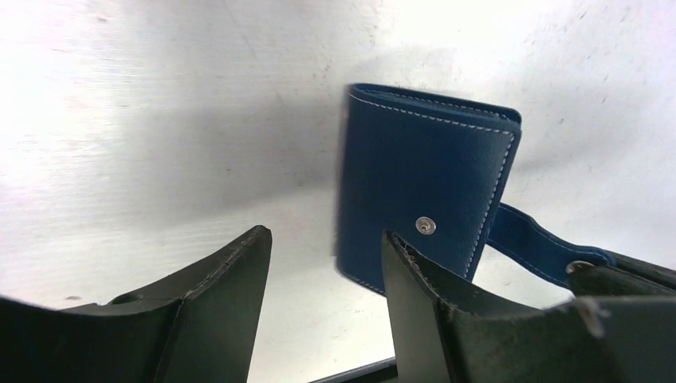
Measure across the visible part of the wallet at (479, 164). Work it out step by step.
Real size ≈ 7.5 cm
Edges: (474, 272), (482, 104)
Size in pixels = √((482 - 474)² + (272 - 104)²) = 168 px
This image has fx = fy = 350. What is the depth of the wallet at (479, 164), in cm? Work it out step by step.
Depth = focal length · real size / size in pixels = 350 · 7.5 / 168 = 15.6 cm
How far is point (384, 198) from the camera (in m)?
0.17
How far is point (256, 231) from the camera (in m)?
0.14
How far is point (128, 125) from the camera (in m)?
0.14
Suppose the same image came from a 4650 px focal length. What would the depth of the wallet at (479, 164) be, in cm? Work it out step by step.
Depth = focal length · real size / size in pixels = 4650 · 7.5 / 168 = 207.6 cm
